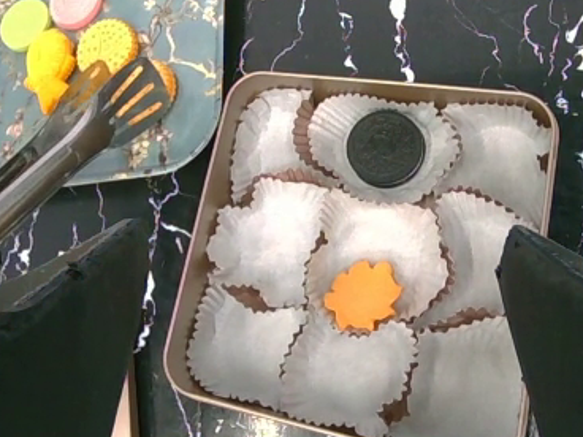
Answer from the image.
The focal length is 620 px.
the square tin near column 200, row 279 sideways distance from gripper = 6.9cm left.
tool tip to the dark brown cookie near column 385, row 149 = 22.4cm.
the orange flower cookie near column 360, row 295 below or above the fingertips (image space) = Below.
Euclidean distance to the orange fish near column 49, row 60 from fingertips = 37.1cm.
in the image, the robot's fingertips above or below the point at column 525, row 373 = Above.
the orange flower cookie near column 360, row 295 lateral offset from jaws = 2.2cm right.
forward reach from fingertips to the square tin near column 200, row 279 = 9.7cm.
